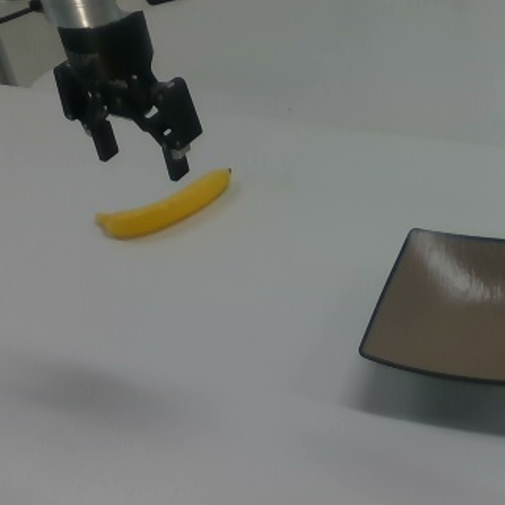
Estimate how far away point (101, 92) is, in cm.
87.3
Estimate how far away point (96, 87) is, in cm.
88.1
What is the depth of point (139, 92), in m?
0.852
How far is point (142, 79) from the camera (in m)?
0.848
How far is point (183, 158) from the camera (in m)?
0.889
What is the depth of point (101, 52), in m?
0.819
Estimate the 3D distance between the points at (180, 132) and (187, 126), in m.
0.021
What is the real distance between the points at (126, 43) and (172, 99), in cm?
6.2
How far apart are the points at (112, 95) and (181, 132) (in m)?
0.078
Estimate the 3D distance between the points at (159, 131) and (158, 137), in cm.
0.7
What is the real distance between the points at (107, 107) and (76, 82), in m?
0.044
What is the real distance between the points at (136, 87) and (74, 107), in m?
0.102
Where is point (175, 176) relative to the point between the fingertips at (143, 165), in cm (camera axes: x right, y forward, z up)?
3.6, -3.4, -1.1
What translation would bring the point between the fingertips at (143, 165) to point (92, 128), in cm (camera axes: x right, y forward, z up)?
-4.9, -0.6, 3.6
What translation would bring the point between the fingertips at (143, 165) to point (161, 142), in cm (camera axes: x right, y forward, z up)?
2.7, -5.7, 2.1
